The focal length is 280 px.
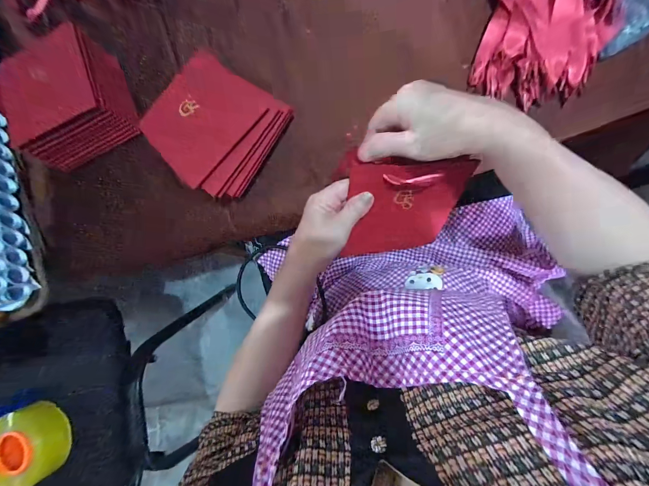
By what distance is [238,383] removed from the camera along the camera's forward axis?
1.035ft

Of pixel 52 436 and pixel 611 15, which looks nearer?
pixel 611 15

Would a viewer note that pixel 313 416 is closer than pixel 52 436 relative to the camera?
Yes

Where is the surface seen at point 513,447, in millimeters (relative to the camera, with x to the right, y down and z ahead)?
(98, 106, 145)

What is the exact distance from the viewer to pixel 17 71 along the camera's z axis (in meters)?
0.440

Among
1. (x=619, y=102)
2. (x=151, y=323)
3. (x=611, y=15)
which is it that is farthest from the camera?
(x=151, y=323)

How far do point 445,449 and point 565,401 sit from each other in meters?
0.074

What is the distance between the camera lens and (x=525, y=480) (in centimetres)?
13.3

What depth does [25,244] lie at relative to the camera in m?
0.441

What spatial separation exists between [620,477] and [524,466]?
0.035 metres

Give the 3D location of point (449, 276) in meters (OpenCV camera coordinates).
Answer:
(0.157, 0.042, 0.351)

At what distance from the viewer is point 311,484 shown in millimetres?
165

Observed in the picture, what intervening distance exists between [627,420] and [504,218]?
11.60 inches

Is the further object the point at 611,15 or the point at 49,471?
the point at 49,471

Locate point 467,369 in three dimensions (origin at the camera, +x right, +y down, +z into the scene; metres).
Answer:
(0.091, 0.081, 0.180)

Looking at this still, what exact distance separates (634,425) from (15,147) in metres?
0.737

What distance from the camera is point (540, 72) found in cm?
32.7

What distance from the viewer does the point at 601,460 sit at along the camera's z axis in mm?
126

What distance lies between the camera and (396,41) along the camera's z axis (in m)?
0.421

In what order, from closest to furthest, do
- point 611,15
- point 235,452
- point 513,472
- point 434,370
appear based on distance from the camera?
point 513,472, point 434,370, point 235,452, point 611,15

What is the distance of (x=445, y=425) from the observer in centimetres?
17.3

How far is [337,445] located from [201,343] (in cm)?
86.4

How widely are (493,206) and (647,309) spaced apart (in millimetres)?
219
